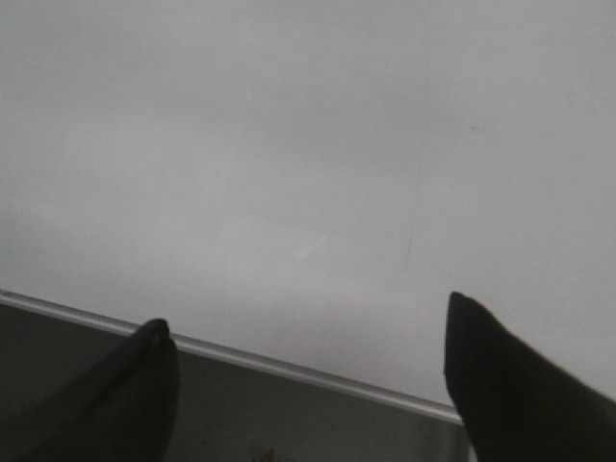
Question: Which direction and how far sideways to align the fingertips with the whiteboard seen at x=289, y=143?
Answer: left by 0.012 meters

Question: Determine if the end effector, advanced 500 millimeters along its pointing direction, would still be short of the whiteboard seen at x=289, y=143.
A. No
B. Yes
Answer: A. No

